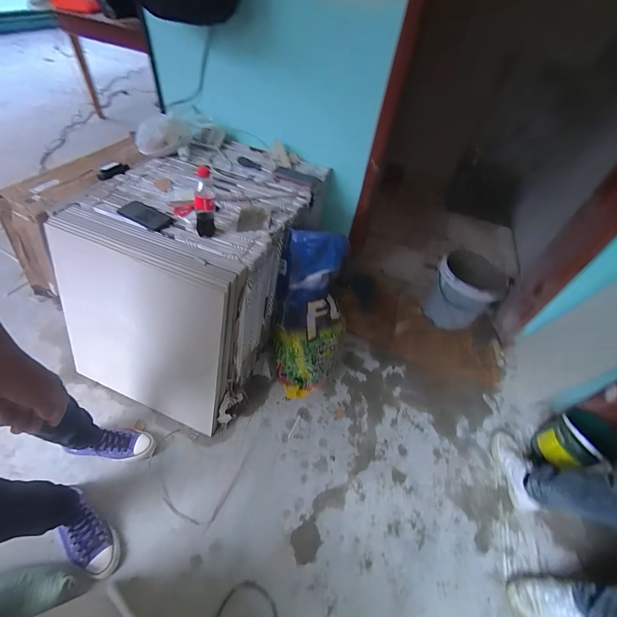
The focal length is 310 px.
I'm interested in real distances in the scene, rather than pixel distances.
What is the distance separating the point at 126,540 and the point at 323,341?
2.671ft

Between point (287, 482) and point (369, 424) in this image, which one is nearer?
point (287, 482)

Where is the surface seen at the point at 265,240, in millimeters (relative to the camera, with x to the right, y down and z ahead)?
(-126, -200, 921)

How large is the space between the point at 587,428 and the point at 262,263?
1.25 metres

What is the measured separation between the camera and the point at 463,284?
4.206 ft

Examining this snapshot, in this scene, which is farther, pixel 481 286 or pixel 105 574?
pixel 481 286

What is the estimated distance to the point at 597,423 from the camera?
1078 mm

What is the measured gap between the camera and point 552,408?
3.879 feet

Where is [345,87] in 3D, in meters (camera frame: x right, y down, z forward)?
(0.134, -0.811, 1.156)

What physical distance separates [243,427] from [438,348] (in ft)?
2.89

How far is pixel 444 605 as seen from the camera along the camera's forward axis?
0.89 meters

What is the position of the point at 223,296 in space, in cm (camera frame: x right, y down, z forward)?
(-22.1, -3.1, 81.9)

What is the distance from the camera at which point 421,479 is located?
1074mm

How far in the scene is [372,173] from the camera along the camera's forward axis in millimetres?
1254

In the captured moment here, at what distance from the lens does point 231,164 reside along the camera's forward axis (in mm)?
1166

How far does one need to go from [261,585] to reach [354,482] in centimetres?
38.2

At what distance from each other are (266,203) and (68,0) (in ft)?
7.04

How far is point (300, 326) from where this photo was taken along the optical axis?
1085 millimetres

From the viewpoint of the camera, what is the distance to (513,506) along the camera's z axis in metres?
1.04

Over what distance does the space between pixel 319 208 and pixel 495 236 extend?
1.40 metres

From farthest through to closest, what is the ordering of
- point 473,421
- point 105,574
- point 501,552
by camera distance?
point 473,421 → point 501,552 → point 105,574

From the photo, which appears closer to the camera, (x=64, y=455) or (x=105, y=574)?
(x=105, y=574)

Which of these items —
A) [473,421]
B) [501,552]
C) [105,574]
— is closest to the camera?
[105,574]
